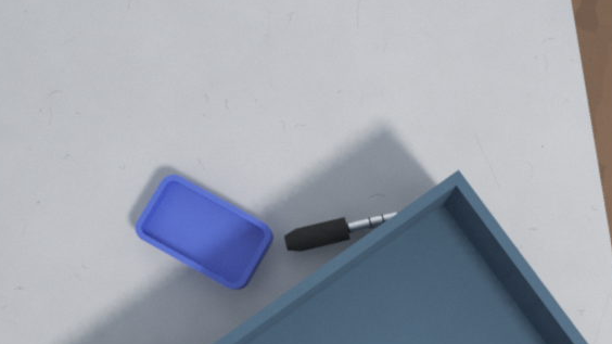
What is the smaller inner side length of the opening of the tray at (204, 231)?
~0.034 meters
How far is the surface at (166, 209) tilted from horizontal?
~1 deg
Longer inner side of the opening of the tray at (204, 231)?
~0.063 meters
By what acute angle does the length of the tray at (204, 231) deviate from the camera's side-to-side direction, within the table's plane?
~30 deg
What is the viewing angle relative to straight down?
~12 deg
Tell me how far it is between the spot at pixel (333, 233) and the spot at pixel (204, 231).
~0.074 meters
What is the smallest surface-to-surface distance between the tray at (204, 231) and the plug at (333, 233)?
~0.007 meters
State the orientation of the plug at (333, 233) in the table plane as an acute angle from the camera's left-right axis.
~13 deg
